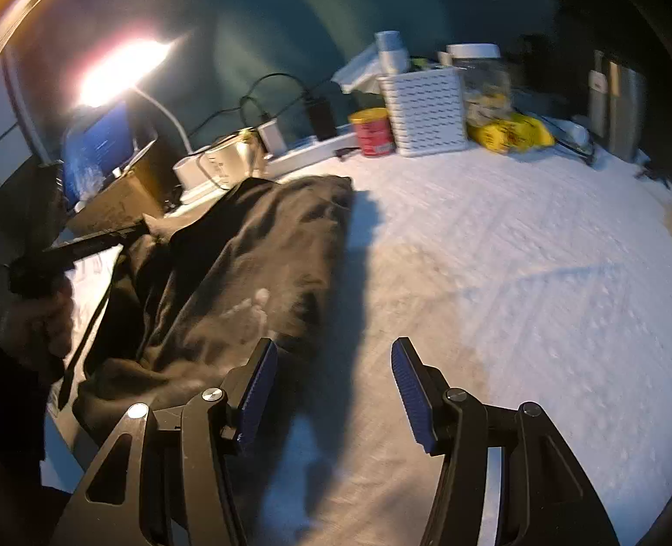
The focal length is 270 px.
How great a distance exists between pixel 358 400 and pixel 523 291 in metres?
0.13

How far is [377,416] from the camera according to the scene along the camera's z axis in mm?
132

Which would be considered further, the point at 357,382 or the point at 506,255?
the point at 506,255

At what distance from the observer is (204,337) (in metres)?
0.17

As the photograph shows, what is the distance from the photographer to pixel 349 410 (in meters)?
0.14

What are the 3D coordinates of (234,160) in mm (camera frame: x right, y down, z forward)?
(-169, -187, 397)

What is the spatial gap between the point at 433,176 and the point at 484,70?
0.531ft

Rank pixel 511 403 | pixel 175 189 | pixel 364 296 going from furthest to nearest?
1. pixel 175 189
2. pixel 364 296
3. pixel 511 403

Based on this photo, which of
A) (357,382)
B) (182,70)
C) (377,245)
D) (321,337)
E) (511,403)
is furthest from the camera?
(182,70)

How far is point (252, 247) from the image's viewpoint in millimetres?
219

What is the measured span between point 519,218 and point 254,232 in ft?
0.77

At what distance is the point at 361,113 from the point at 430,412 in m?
0.38

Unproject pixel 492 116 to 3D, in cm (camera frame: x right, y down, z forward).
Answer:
(19.3, -19.2, 24.7)

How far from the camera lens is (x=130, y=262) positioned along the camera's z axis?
8.41 inches

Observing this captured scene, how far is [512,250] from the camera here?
0.17m

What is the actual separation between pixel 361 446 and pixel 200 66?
54.0 cm

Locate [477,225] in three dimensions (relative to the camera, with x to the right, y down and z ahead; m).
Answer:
(0.120, -0.040, 0.203)

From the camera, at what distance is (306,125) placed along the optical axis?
15.67 inches

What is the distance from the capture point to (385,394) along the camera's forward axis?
0.14m

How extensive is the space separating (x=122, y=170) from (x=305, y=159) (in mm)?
359

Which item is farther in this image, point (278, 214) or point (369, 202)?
point (369, 202)

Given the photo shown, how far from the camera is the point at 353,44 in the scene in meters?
0.28

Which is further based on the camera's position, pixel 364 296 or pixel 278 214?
pixel 278 214
